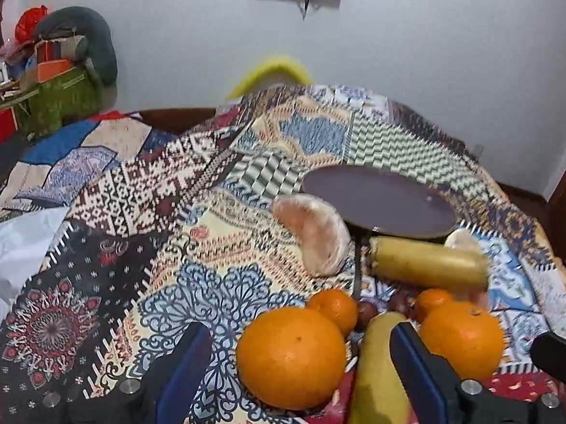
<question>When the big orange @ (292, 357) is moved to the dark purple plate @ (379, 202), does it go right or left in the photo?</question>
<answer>Right.</answer>
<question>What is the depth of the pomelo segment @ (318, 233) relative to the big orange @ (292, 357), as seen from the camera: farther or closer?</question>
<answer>Farther.</answer>
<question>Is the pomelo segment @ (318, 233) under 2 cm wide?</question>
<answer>No.</answer>
